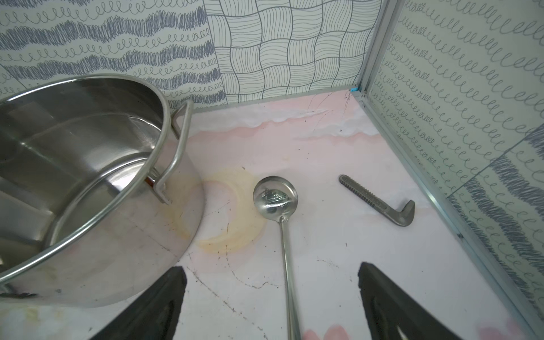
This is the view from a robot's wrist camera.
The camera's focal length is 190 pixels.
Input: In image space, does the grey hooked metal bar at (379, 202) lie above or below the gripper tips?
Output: Above.
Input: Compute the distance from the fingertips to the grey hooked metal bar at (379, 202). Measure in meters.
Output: Around 0.289 m.
